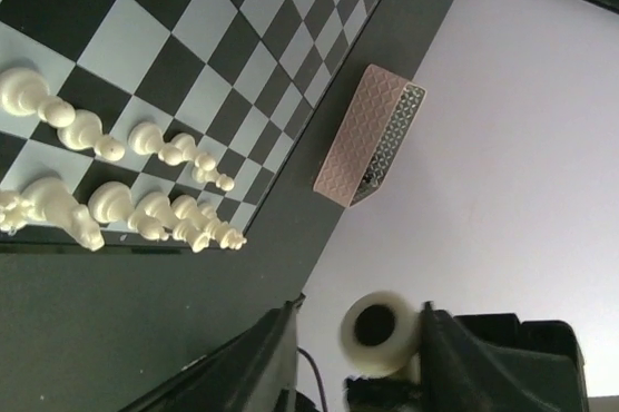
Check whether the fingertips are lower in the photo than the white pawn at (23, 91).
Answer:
yes
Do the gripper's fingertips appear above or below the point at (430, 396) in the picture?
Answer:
above
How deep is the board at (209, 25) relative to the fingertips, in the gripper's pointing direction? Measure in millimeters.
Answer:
147 mm
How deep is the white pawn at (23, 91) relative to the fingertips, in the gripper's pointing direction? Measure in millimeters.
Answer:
62 mm
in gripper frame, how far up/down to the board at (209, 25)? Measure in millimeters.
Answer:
up by 48 mm
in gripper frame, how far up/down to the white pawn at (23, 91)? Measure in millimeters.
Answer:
up by 37 mm
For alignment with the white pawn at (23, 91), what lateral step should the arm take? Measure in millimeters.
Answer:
left by 107 mm
